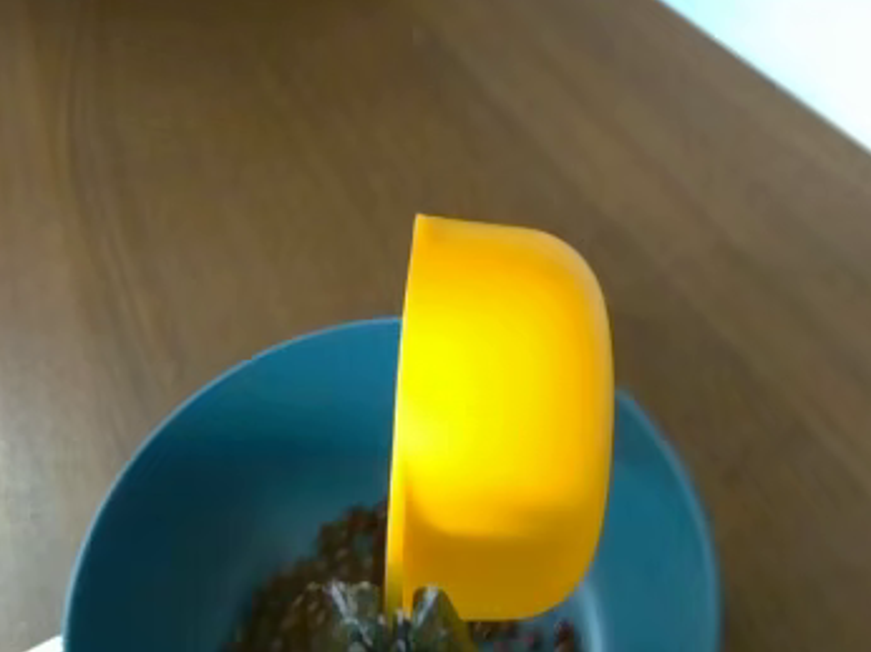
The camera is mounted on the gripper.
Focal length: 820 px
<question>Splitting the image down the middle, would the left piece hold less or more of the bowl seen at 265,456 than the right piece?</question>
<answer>More</answer>
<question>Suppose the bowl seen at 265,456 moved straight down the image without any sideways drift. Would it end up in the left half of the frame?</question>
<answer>Yes</answer>
